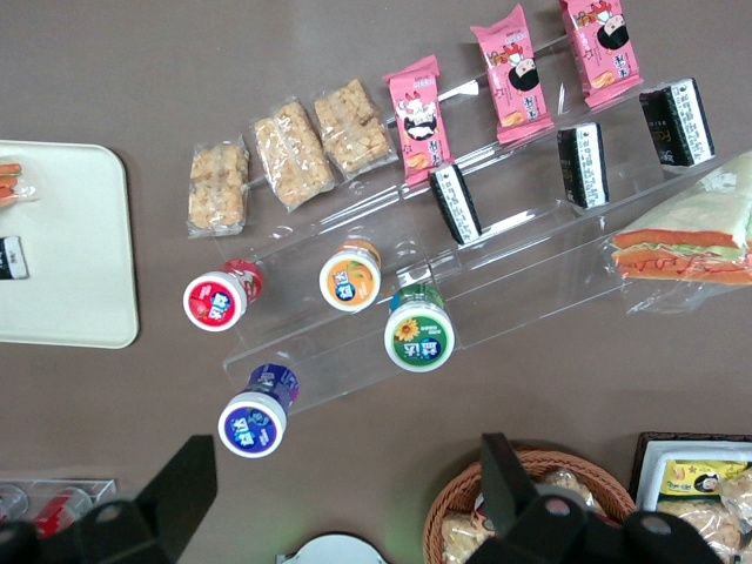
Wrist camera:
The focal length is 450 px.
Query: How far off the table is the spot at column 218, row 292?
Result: 169mm.
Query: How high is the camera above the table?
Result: 565mm.
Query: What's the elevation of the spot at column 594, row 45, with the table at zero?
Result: 65mm.
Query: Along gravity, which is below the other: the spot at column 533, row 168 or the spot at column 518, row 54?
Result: The spot at column 533, row 168.
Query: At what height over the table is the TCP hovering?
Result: 428mm.
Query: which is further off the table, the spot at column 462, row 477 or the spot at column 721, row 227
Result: The spot at column 721, row 227.
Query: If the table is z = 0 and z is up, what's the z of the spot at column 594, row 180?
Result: 136mm.
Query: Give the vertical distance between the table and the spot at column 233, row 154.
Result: 24mm.
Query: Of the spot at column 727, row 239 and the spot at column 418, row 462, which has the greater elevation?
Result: The spot at column 727, row 239.
